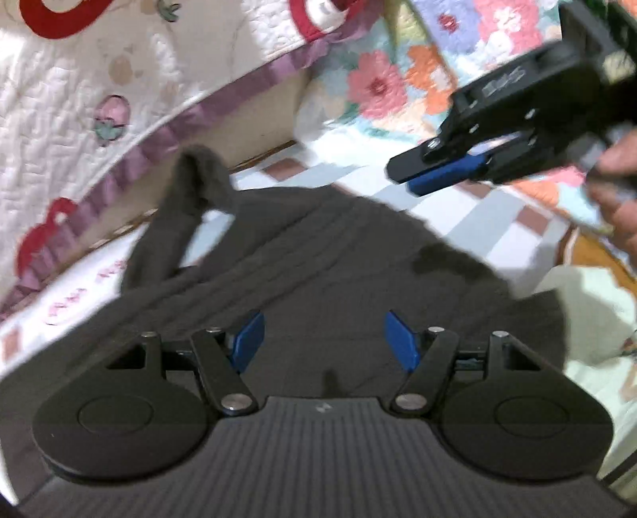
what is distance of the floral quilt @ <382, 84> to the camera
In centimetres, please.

57.6 cm

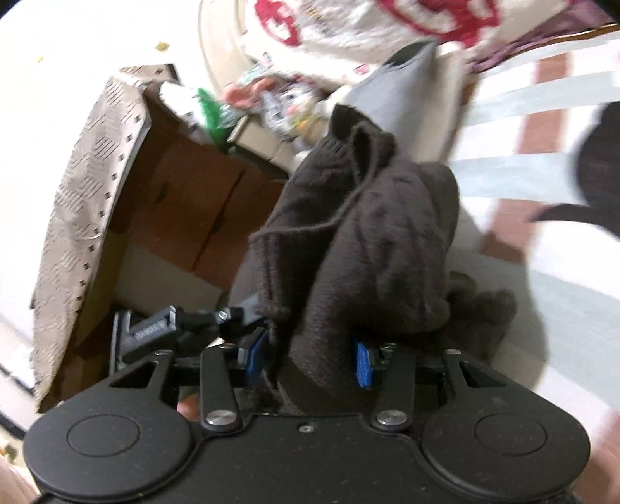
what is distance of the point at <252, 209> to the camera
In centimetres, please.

76.6 cm

